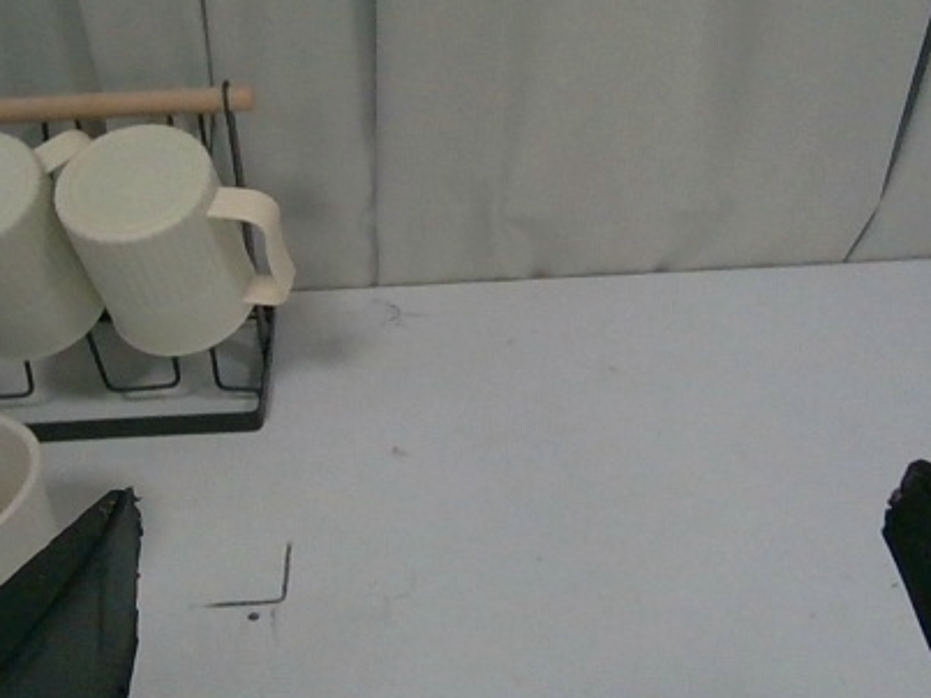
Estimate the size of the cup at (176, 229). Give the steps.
True size ≈ 11.6 cm
Endpoints: (126, 127), (229, 334)
Size in pixels = sqrt((229 - 126)^2 + (334 - 127)^2) = 231 px
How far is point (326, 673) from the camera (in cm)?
38.2
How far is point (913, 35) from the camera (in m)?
0.548
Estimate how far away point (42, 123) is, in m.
0.480
